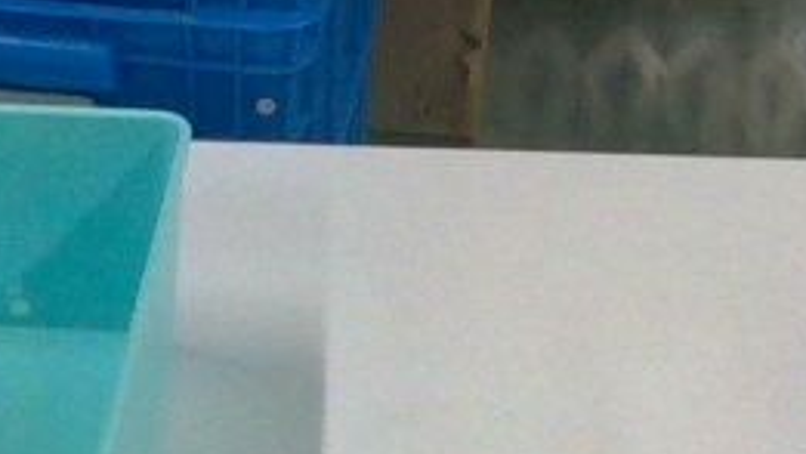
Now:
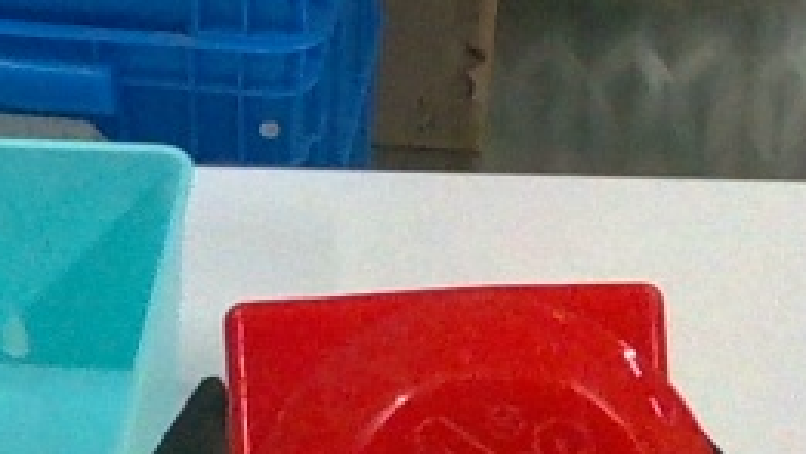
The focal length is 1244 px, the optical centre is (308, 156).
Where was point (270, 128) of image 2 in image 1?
[266, 104]
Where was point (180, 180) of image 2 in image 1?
[177, 144]
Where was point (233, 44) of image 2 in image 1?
[231, 22]
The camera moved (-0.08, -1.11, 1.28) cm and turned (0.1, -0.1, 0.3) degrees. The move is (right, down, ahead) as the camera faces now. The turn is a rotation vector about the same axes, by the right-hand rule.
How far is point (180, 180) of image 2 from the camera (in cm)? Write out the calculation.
In image 1: (177, 144)
Lens distortion: small
Without the rotation = (177, 144) rotated by (-0.1, 0.1, -0.3) degrees = (179, 147)
Parallax in y = 147 - 180 = -33 px
Pixels from centre = 147 - 156 = -9 px
Depth = (focal length · move down - pixels from centre · move ahead) / parallax = (1244 · (-1.11) - (-9) · 1.28) / (-33) = (-1380.84 - (-11.52)) / (-33) = -1369.32 / (-33) = 41.5 cm
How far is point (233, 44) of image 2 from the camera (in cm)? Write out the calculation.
In image 1: (231, 22)
Lens distortion: small
Without the rotation = (231, 22) rotated by (-0.1, 0.1, -0.3) degrees = (232, 25)
Parallax in y = 25 - 44 = -19 px
Pixels from centre = 25 - 156 = -131 px
Depth = (focal length · move down - pixels from centre · move ahead) / parallax = (1244 · (-1.11) - (-131) · 1.28) / (-19) = (-1380.84 - (-167.68)) / (-19) = -1213.16 / (-19) = 63.9 cm
